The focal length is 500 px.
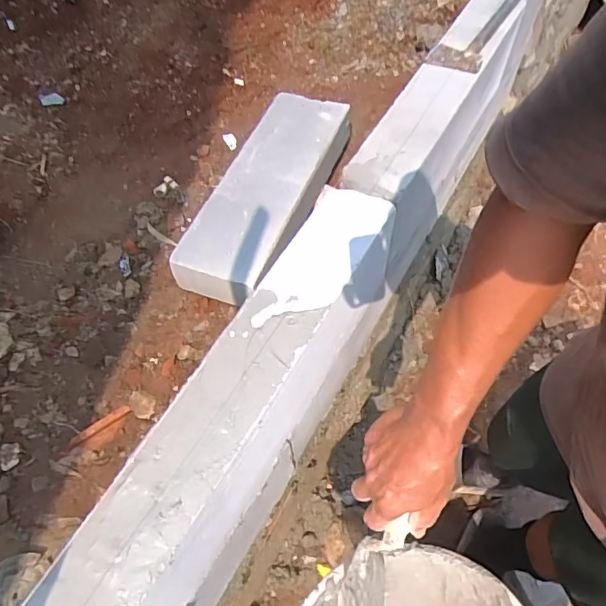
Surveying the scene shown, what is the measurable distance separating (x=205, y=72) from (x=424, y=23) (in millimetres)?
661

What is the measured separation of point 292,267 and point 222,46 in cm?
100.0

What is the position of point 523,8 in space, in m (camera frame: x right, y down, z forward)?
(0.427, -0.569, 0.965)

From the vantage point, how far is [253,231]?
1068 millimetres

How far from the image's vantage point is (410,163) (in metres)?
0.756

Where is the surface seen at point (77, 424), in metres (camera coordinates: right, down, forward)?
(-0.449, 0.242, 0.994)

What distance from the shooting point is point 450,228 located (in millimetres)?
1346

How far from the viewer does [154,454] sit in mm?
546

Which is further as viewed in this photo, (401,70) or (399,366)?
(401,70)

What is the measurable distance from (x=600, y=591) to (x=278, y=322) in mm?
502

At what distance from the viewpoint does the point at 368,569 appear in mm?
499

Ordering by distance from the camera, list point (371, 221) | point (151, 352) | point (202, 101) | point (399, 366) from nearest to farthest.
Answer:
point (371, 221), point (151, 352), point (399, 366), point (202, 101)

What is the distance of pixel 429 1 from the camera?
1.494 metres

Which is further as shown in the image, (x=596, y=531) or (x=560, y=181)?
(x=596, y=531)

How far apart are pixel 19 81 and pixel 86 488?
1.050 meters

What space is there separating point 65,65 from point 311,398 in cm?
115.9

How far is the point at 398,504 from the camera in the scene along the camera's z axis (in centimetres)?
42.6

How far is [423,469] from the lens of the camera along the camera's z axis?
41.6cm

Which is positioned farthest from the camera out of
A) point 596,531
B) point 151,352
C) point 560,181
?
point 151,352

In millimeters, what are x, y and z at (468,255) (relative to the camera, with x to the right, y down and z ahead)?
(123, -35, 372)

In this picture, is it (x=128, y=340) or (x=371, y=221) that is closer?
(x=371, y=221)

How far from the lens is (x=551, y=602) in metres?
0.989

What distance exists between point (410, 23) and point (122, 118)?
2.869ft
